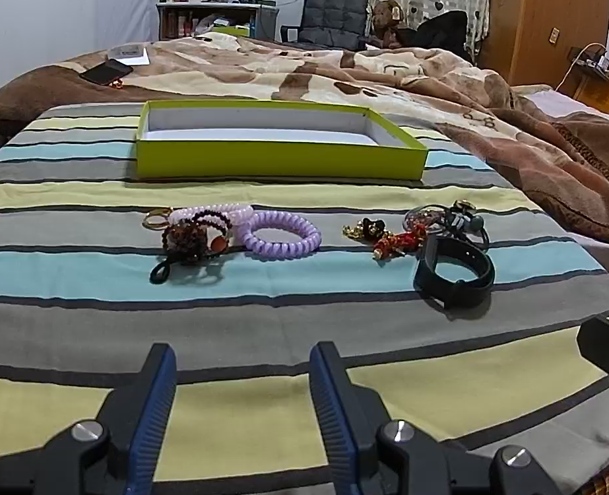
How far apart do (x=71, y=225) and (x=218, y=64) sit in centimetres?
105.5

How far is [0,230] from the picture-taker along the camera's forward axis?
22.4 cm

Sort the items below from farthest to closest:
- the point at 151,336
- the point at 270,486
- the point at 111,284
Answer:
the point at 111,284 → the point at 151,336 → the point at 270,486

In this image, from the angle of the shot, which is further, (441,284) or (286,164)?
(286,164)

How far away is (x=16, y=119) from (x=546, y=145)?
1292 millimetres

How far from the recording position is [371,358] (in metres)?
0.187

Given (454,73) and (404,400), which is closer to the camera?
(404,400)

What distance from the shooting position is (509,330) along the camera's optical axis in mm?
218

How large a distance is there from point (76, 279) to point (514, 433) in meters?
0.241

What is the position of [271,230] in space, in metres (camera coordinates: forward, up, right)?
(0.274, 0.012, -0.022)

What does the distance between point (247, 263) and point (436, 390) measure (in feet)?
0.423

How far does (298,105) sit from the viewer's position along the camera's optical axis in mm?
474

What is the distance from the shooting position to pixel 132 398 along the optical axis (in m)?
0.083

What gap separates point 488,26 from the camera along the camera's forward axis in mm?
2192

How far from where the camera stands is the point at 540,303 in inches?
9.80

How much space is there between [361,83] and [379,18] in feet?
5.090

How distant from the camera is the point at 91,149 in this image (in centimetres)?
35.9

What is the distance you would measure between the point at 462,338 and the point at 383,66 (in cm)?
142.5

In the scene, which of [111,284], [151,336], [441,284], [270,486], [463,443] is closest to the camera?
[270,486]

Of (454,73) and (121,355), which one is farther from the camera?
(454,73)

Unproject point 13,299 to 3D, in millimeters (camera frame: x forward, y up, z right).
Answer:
(175, -29, -154)

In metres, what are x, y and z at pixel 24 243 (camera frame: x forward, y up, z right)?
(0.218, 0.003, -0.180)

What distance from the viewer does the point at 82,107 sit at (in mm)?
483
